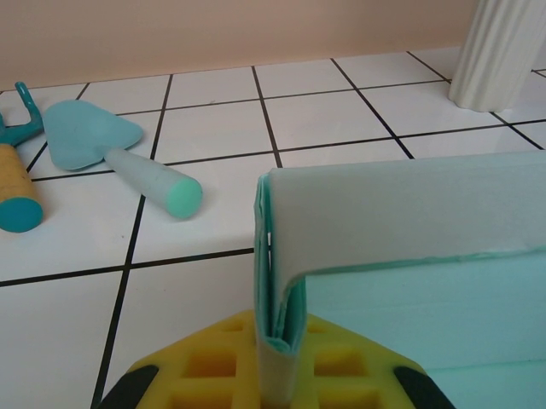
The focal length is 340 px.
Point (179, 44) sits 42.2 cm from the camera.
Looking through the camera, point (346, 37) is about 44.2 cm away.
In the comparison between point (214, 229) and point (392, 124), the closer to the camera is point (214, 229).
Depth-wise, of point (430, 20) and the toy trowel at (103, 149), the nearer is the toy trowel at (103, 149).
